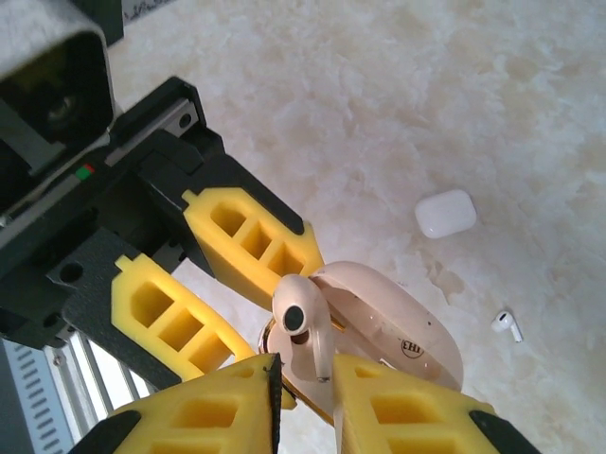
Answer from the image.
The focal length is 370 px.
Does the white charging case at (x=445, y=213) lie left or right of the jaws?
right
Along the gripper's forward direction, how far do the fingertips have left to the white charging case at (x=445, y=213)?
about 0.286 m
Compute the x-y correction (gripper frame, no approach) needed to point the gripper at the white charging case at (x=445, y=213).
right: 0.148 m, down: 0.079 m
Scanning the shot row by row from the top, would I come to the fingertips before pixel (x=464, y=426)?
yes
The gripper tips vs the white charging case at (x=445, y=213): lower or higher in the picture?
lower
